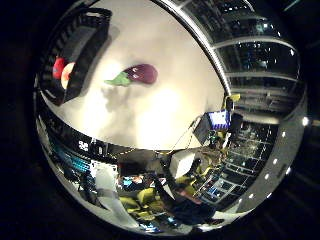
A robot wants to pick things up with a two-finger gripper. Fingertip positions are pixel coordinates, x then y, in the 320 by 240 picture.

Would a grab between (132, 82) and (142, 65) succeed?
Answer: No

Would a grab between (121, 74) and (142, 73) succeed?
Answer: No

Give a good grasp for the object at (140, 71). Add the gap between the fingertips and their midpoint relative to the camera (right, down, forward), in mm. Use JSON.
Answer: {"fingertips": [[132, 63], [132, 84]], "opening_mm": 86, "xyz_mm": [-154, -109, 278]}

